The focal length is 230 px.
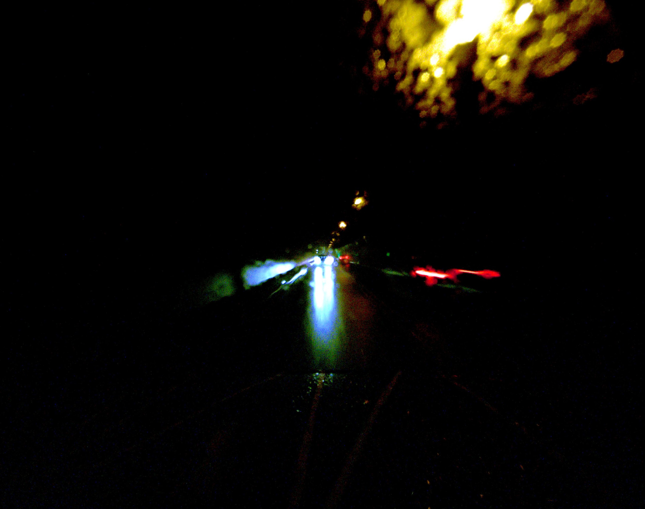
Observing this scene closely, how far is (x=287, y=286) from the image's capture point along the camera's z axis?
12.5 meters

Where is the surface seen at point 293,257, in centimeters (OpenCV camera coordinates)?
(-338, 7, 2537)

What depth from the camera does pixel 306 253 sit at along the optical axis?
4474 centimetres

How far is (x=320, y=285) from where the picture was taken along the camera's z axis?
487 inches

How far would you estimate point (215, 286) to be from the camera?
23.4 ft

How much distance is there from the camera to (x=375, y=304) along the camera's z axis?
24.1 ft

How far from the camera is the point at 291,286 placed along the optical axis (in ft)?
41.3

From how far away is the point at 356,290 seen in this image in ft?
35.0

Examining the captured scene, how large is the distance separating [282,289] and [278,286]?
0.42 metres

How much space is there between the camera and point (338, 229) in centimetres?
3042

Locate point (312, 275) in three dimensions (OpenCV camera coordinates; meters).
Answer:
(-0.88, 1.51, 17.96)

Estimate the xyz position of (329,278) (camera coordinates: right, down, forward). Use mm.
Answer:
(401, 1549, 15924)

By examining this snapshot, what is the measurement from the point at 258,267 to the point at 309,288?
10.0 feet

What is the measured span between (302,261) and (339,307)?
27310 millimetres

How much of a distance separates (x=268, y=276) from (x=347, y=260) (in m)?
24.6

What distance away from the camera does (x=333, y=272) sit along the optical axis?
21308 millimetres
